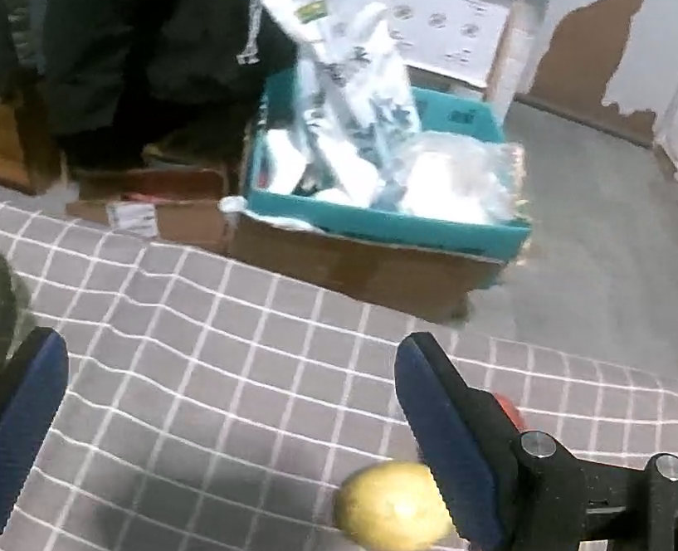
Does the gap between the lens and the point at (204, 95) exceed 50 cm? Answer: Yes.
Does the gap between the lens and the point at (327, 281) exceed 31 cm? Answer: Yes.
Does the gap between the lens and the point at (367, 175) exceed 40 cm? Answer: Yes.
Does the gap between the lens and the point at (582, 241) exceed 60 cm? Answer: Yes.
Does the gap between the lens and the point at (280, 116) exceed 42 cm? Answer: Yes.
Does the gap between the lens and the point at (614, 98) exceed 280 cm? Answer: No.
